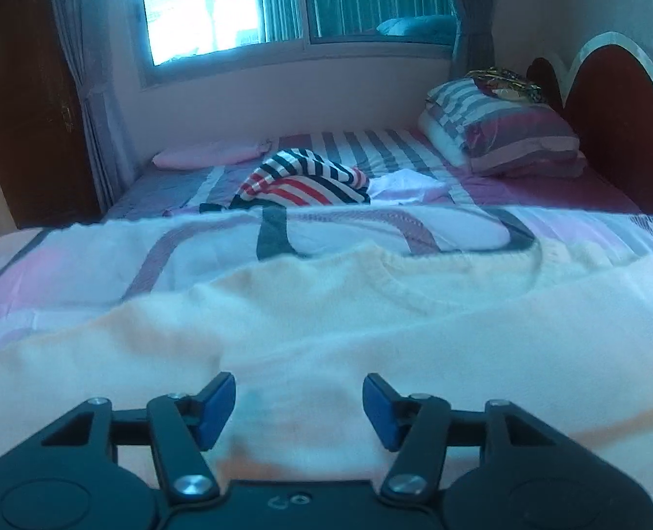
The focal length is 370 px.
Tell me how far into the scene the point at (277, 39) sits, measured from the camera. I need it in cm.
It's roughly 163.0 cm from the lens.
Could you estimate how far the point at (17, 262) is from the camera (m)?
Maybe 0.321 m.
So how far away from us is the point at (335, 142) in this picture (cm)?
About 158.6 cm from the camera.
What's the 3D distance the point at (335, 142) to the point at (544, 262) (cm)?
The distance is about 143.8 cm.
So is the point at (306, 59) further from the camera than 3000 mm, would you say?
no
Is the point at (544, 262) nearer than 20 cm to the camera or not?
no
